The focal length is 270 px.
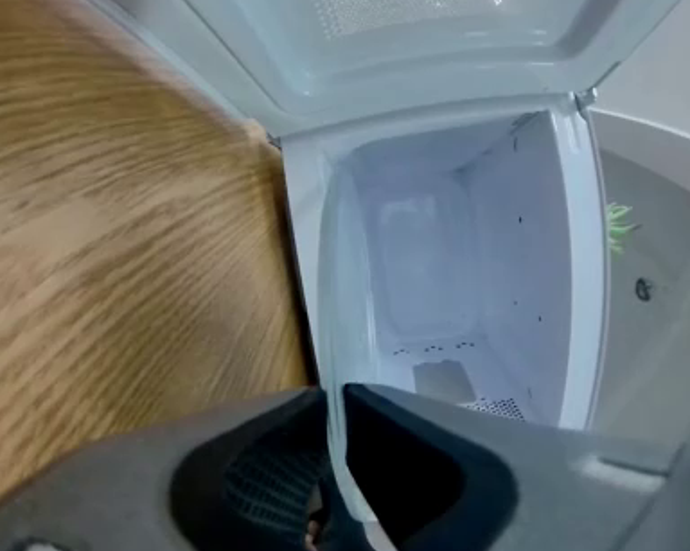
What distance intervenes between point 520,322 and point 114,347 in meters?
0.345

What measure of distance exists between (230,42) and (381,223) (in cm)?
36.9

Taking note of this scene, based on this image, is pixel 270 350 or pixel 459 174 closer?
pixel 270 350

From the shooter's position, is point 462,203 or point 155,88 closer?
point 155,88

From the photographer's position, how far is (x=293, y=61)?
106 millimetres

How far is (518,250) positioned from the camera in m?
0.259

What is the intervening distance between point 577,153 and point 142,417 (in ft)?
0.939

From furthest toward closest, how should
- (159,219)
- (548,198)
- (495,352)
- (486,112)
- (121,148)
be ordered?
1. (495,352)
2. (548,198)
3. (486,112)
4. (159,219)
5. (121,148)

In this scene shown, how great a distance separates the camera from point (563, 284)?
0.596 ft

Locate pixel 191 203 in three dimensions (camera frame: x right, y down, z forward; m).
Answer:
(-0.075, -0.034, 0.118)

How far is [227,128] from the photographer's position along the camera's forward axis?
14.8cm

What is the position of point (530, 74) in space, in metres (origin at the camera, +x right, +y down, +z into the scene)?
(0.110, -0.116, 0.117)

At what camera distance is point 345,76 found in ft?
0.399

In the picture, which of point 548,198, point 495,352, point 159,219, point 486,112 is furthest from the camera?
point 495,352

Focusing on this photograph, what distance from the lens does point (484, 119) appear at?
163 millimetres

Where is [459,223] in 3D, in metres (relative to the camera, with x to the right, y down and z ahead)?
(0.184, -0.082, 0.412)

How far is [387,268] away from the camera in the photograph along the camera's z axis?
0.453 m

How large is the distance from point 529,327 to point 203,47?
1.114 ft

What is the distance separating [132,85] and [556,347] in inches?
12.86

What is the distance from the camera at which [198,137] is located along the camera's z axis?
0.122 meters

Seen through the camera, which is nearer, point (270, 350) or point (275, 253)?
point (270, 350)

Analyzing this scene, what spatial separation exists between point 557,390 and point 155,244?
30.1cm

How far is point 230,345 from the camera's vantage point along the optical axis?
0.139 metres
